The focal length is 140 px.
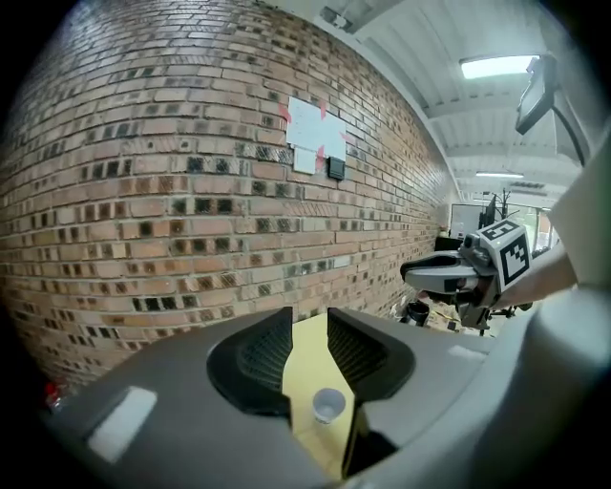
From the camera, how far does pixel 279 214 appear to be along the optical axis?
0.494 m

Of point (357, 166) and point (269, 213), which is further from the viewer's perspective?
point (357, 166)

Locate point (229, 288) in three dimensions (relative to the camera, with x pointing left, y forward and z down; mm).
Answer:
(263, 440, 165)

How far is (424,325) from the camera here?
1.102m

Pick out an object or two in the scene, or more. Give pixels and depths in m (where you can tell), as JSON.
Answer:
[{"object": "cup", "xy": [328, 405]}, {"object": "table", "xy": [307, 363], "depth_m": 0.395}]

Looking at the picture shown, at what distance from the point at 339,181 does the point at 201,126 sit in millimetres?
558

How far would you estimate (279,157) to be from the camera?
0.455 meters

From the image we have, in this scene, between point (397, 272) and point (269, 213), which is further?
point (397, 272)

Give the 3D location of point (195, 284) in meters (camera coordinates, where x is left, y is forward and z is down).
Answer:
(0.355, 0.379, 0.139)

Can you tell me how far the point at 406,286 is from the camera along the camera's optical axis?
1.292m

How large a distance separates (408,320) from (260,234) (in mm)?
1817

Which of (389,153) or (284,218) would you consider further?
(389,153)

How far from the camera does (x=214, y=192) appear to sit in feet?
1.224

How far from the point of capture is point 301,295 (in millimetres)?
601

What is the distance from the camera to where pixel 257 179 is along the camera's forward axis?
43.3 centimetres

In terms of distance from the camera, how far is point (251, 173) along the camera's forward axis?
42.0 centimetres

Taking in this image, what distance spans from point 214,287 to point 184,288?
3.82 inches

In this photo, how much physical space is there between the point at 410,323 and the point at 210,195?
202.4 centimetres
